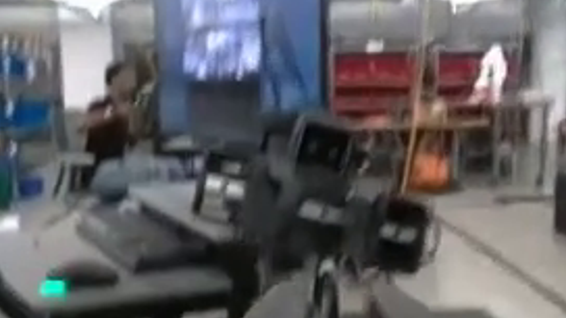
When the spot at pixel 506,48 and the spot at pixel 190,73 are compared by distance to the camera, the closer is the spot at pixel 190,73.
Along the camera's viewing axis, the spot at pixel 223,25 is one hundred forty-three centimetres out.
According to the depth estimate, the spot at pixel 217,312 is one hundred eighteen centimetres from the camera.
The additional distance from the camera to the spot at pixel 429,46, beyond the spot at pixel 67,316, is four hundred sixteen centimetres.
